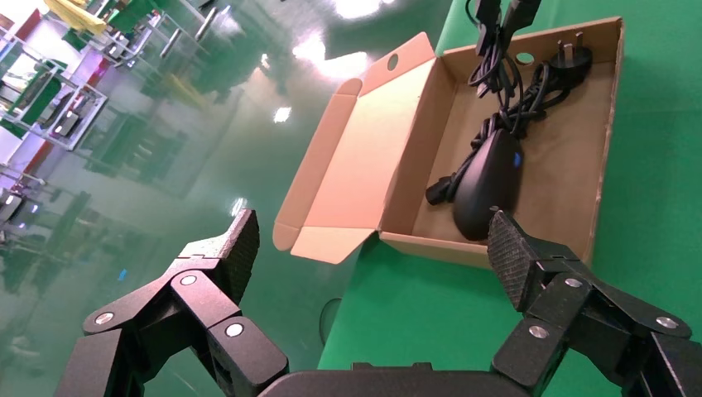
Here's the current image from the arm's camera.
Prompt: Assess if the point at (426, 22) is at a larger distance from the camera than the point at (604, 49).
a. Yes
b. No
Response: a

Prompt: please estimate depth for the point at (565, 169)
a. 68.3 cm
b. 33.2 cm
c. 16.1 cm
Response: b

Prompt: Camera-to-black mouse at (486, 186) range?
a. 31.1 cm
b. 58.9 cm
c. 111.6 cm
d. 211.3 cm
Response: a

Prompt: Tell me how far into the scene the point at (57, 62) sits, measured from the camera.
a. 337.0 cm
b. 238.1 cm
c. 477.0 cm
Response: c

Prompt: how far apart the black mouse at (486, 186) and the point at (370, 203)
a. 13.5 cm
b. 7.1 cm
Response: a

